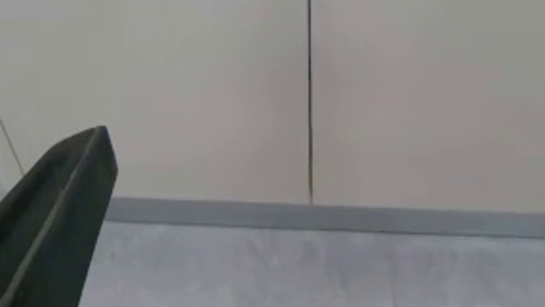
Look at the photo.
The distance from the camera to the point at column 393, row 275 comes out to 36.6 inches.
The distance from the camera to the point at column 412, row 300 comes out to 35.1 inches.
Seen from the camera, the point at column 469, row 2 lies at a depth of 25.5 inches.
In camera coordinates, the point at column 119, row 212 has a depth of 40.2 inches.
Along the camera's viewing axis, the point at column 141, row 225 is 41.0 inches out.
The distance separating the point at column 141, row 225 and the point at column 412, row 300 is roughly 18.1 inches.
The real-world distance between the point at column 467, row 212 and the point at column 119, row 212 is approximately 22.1 inches.
From the lens, the point at column 79, row 63 is about 29.9 inches away.
